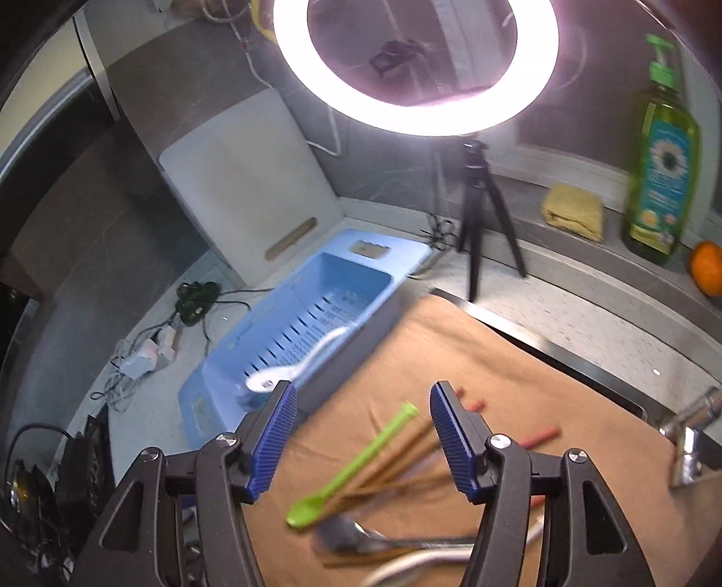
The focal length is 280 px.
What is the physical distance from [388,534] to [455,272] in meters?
0.37

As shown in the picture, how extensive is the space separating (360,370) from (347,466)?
113 millimetres

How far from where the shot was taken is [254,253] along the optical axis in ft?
1.79

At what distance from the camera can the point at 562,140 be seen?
283 mm

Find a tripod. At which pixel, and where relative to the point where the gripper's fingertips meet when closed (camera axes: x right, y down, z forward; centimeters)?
(478, 216), offset (13.7, -15.2, 17.0)

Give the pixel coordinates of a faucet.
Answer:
(690, 428)

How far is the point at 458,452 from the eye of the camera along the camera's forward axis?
7.6cm

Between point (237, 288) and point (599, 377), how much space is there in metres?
0.69

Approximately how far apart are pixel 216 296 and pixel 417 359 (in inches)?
20.62

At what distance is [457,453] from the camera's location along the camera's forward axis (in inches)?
3.03

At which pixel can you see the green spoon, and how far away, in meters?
(352, 465), 0.243 meters

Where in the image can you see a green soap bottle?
(661,166)

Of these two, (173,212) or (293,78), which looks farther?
(173,212)

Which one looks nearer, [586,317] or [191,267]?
[586,317]

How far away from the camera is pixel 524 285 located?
358 mm

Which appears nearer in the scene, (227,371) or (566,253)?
(566,253)

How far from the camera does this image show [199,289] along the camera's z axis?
2.092 feet

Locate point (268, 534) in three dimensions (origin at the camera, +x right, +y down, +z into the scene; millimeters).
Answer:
(-100, 232, 213)

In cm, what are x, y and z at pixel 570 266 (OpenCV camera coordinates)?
(27.7, -6.3, 29.4)

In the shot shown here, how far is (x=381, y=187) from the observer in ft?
1.62

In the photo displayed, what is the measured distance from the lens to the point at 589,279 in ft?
0.92

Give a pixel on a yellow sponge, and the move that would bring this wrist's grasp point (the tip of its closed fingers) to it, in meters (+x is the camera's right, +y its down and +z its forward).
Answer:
[573,209], offset (0.271, -0.171, 0.136)

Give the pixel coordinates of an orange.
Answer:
(706,267)
